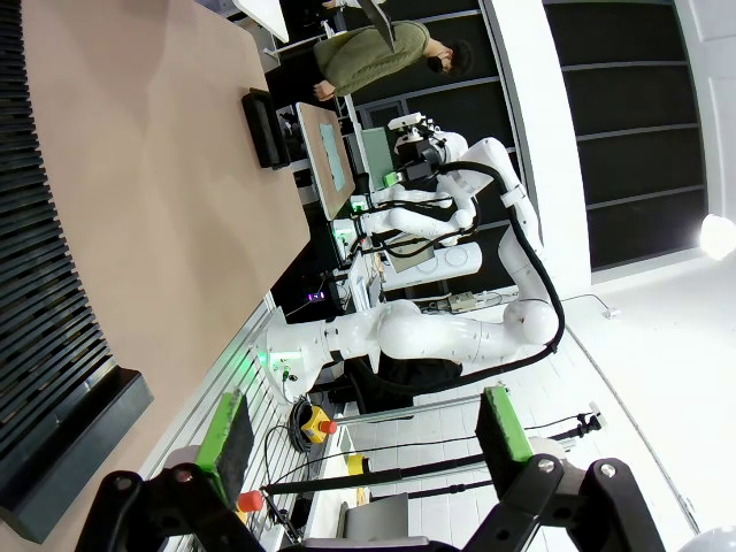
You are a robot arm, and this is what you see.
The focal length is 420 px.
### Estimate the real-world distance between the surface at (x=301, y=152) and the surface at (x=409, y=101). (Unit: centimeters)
275.3 centimeters

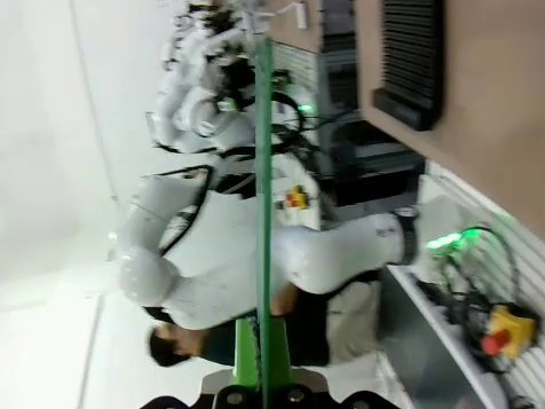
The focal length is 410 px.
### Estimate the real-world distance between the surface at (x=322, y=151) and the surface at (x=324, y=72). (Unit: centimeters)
37.0 centimeters

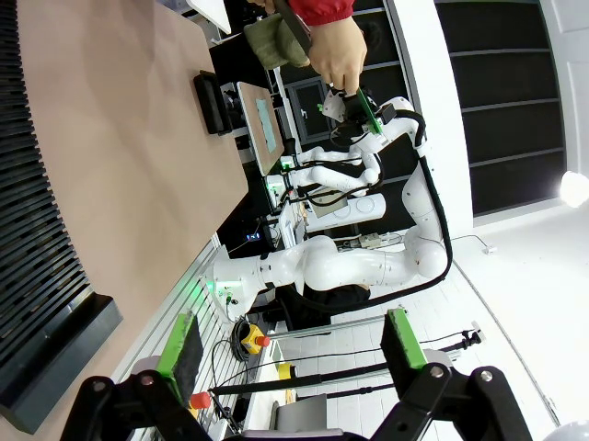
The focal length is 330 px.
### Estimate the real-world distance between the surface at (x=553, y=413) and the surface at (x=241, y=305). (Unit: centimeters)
265.5 centimeters

